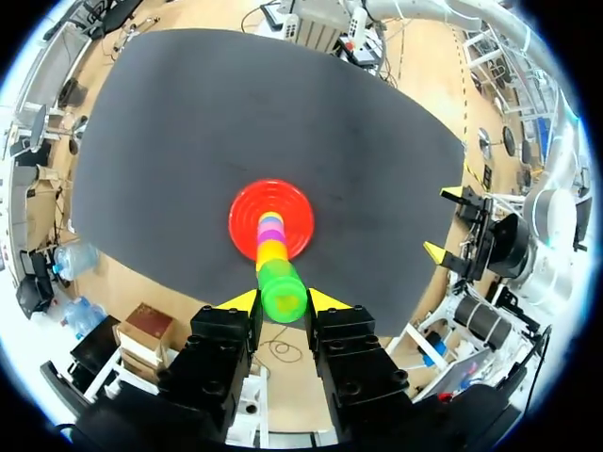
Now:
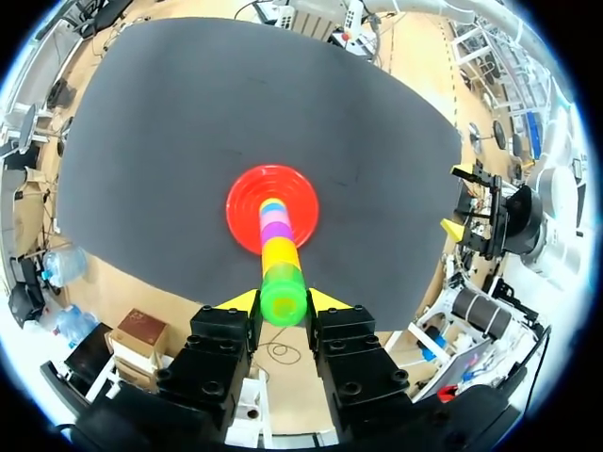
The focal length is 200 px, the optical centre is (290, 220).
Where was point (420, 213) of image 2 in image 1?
[416, 226]
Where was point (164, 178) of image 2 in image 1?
[172, 188]
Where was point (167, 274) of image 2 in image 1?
[174, 275]
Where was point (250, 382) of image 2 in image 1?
[251, 379]
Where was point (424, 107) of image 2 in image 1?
[426, 119]
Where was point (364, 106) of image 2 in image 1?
[363, 121]
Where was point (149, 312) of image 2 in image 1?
[156, 306]
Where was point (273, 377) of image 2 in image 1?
[274, 374]
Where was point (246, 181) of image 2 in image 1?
[247, 195]
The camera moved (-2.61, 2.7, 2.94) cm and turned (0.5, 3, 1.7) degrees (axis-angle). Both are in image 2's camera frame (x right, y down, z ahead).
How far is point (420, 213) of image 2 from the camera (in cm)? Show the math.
Match in image 1: (416, 226)
Lens distortion: too large to triangulate
Estimated depth ≈ 42.6 cm
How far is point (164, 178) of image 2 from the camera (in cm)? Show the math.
Match in image 1: (172, 188)
Lens distortion: too large to triangulate
Estimated depth ≈ 33.9 cm
